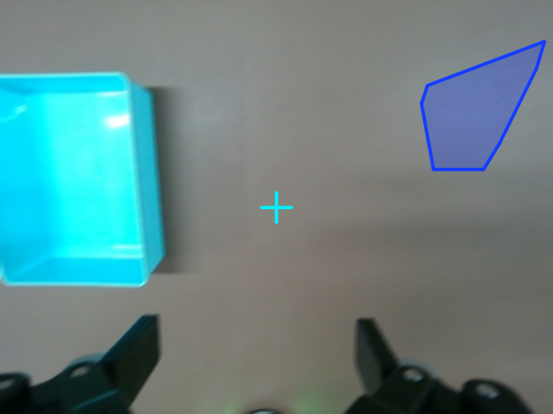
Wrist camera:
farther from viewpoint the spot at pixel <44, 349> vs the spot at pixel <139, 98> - The spot at pixel <44, 349>
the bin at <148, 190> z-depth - 556 millimetres
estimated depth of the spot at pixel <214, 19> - 535 millimetres
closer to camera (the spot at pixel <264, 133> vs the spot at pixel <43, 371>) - The spot at pixel <264, 133>
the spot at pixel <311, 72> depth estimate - 547 millimetres
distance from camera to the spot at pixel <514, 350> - 637 millimetres
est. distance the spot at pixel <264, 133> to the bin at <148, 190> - 217 millimetres
